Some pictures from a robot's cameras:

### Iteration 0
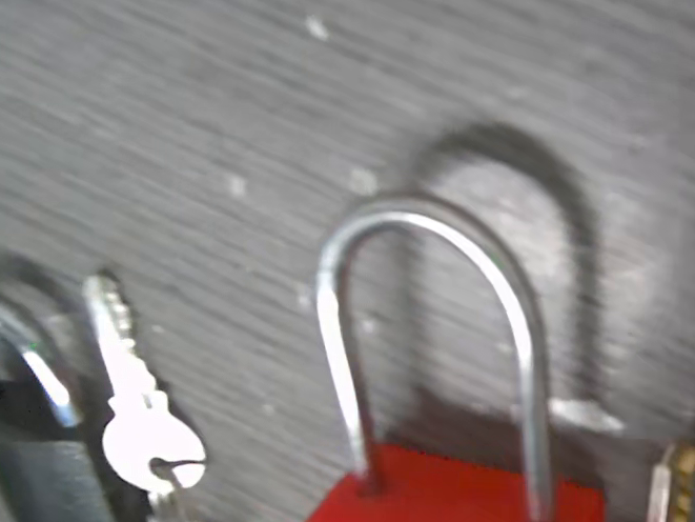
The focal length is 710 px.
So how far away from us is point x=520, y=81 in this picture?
About 7.8cm
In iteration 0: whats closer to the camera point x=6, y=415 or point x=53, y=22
Point x=53, y=22

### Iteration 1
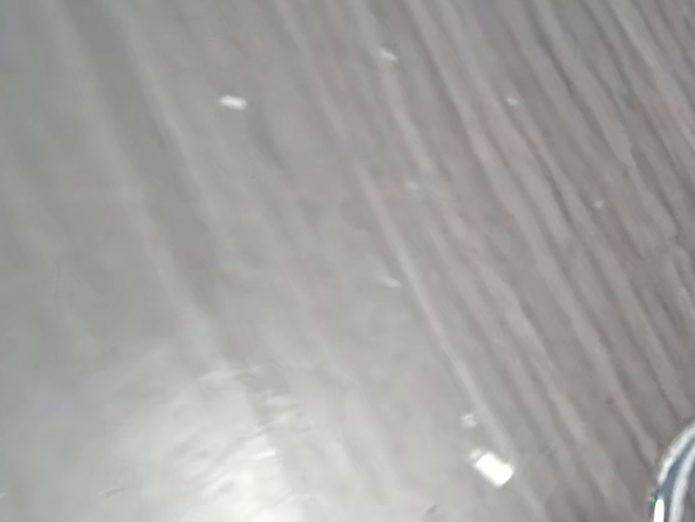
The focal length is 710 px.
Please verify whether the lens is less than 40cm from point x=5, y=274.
Yes
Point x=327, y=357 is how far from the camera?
About 12.5cm
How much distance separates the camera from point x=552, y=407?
About 11.0cm
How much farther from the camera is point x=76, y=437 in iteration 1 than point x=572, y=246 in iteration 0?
5.8cm

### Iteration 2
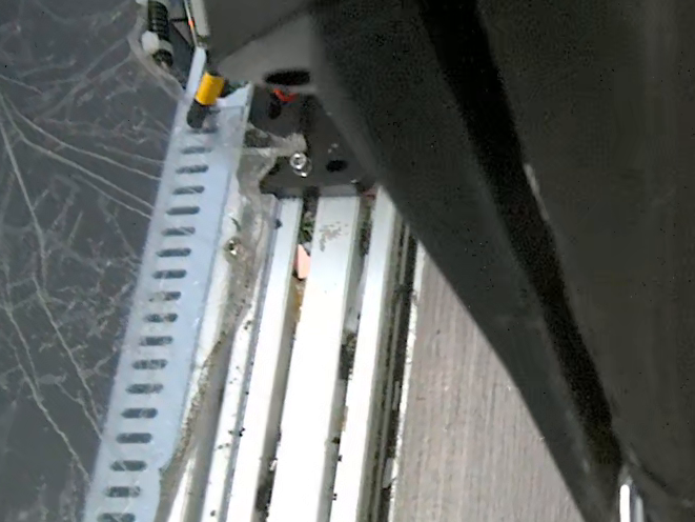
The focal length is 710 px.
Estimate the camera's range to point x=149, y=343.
About 37.8cm
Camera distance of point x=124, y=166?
About 43.1cm
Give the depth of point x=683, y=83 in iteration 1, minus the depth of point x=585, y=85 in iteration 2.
4.1cm

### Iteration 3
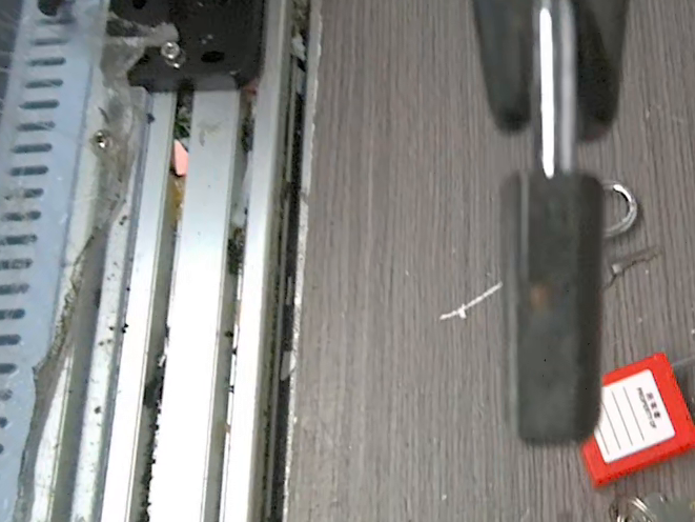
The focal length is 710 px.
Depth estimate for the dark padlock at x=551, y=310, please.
About 7.4cm
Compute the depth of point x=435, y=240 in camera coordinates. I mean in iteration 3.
About 33.2cm
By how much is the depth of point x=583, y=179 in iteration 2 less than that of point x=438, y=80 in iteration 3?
29.3cm

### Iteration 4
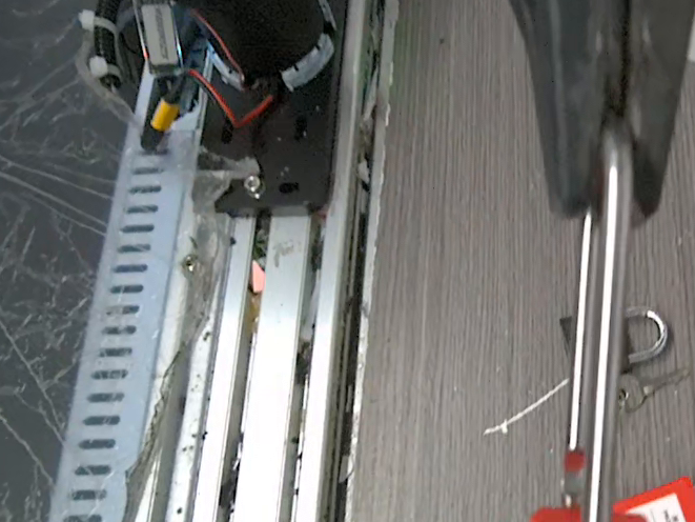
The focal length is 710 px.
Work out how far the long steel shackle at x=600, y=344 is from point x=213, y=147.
About 36.1cm
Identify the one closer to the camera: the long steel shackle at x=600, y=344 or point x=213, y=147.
The long steel shackle at x=600, y=344
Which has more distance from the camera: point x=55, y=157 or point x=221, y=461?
Point x=55, y=157
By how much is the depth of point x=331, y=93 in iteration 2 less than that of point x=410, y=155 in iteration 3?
26.0cm
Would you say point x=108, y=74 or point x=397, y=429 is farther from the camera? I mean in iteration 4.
Point x=108, y=74
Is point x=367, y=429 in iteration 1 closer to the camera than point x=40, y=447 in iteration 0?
Yes
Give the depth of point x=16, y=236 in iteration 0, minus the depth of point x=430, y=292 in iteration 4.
-22.9cm
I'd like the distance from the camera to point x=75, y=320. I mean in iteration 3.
About 35.5cm
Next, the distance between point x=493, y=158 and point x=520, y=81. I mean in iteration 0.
About 0.9cm
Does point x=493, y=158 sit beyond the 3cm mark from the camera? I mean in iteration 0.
Yes
